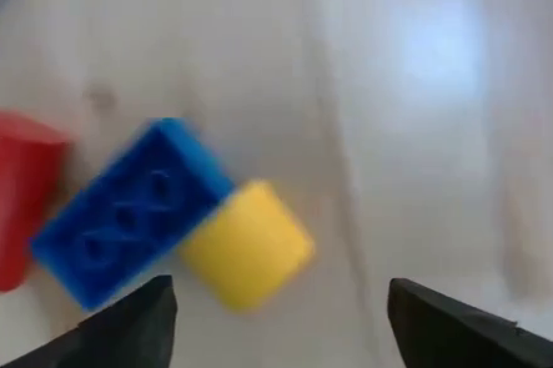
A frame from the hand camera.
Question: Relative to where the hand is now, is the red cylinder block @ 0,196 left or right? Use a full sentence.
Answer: With the gripper as reference, the red cylinder block @ 0,196 sits to the left.

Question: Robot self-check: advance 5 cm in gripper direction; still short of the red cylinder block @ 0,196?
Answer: no

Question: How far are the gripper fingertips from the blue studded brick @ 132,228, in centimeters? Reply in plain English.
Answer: Straight-line range from the fingertips to the blue studded brick @ 132,228: 5.3 cm.

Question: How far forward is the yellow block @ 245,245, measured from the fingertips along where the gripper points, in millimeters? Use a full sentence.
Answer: For the fingertips to be even with the yellow block @ 245,245, the arm must advance 16 mm.

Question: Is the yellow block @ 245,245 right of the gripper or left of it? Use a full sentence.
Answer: For alignment with the yellow block @ 245,245, the direction of travel is left.

